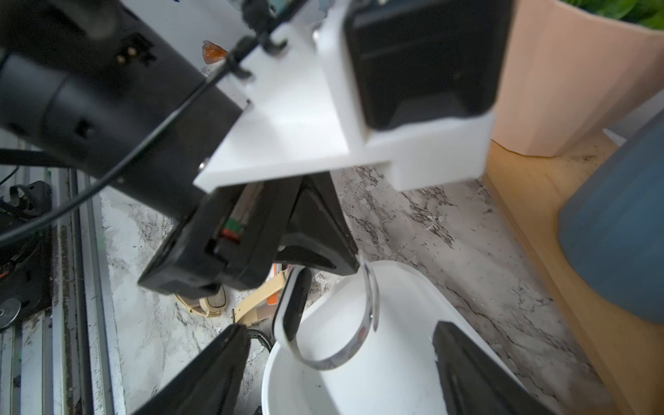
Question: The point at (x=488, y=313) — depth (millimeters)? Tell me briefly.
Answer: Close to 249 millimetres.

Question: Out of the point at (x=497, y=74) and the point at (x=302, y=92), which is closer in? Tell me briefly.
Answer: The point at (x=497, y=74), I think.

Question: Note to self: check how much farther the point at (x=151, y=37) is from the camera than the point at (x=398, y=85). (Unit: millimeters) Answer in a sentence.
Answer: I'd say 25 millimetres.

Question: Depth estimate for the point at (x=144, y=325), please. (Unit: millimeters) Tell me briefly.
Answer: Looks like 262 millimetres.

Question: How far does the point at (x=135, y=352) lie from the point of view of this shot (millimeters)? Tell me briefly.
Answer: Depth: 250 millimetres.

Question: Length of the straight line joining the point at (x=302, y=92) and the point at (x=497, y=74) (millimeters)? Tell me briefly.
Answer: Estimated: 49 millimetres.

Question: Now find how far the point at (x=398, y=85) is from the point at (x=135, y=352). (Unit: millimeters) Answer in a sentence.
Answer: That's roughly 348 millimetres.

